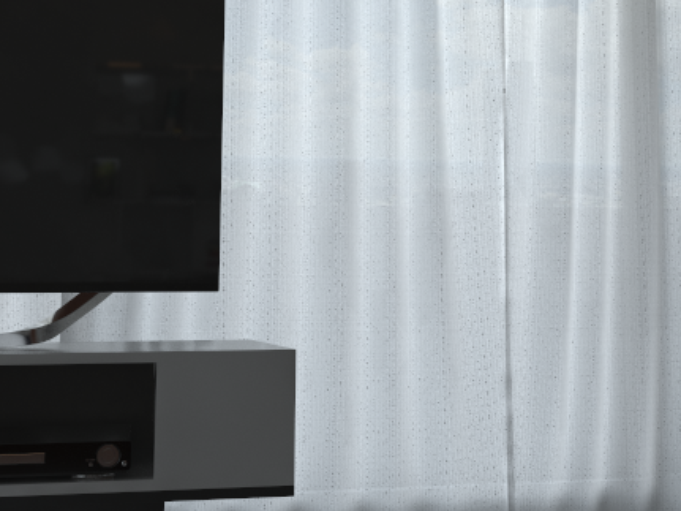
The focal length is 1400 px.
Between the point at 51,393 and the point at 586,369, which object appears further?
the point at 586,369

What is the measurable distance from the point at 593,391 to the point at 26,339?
5.86 ft

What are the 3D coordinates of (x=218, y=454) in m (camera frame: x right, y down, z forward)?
(-0.16, 0.27, 2.01)

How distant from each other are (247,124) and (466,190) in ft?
1.95

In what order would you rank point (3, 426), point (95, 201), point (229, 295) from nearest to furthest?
point (95, 201) → point (3, 426) → point (229, 295)

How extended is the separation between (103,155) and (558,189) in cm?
171

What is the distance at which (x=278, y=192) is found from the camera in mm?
3561

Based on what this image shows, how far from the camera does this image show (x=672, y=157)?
3.74 metres

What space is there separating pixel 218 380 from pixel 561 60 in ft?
6.33

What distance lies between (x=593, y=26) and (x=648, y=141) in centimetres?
35

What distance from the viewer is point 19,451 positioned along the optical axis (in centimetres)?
198

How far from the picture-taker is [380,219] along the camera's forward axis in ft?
11.8

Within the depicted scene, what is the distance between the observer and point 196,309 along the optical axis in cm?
356

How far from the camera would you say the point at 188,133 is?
2.22 meters

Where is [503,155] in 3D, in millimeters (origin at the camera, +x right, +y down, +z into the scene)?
(427, -260, 3654)

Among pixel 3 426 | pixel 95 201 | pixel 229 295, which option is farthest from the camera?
pixel 229 295

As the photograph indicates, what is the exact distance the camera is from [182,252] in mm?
2216

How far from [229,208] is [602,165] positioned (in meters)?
0.99

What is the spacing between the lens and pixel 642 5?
3697 mm

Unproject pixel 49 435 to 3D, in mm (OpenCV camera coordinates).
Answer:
(-413, 254, 2113)

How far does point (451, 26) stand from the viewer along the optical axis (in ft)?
12.0

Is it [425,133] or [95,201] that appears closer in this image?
[95,201]
